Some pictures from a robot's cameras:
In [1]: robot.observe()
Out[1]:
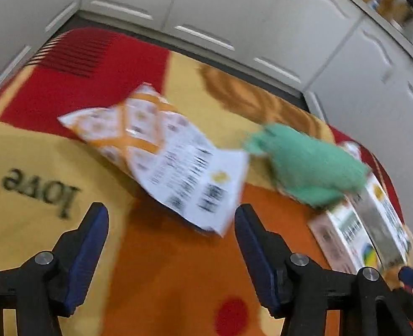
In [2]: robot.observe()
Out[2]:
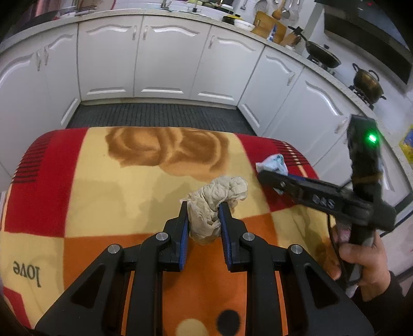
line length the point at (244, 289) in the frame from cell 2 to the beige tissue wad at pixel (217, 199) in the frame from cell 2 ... 11 cm.
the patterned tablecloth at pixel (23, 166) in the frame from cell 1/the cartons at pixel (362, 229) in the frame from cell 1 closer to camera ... The patterned tablecloth.
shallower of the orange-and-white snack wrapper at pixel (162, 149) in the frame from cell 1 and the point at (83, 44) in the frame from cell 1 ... The orange-and-white snack wrapper at pixel (162, 149) in the frame from cell 1.
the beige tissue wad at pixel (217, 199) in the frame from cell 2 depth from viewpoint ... 12 cm.
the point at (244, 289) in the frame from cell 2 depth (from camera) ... 13 cm.
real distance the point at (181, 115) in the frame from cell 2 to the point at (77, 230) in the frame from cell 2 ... 115 cm.
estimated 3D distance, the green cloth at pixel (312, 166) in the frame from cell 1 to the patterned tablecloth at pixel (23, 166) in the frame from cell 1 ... 23 cm.
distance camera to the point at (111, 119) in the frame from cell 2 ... 93 cm.
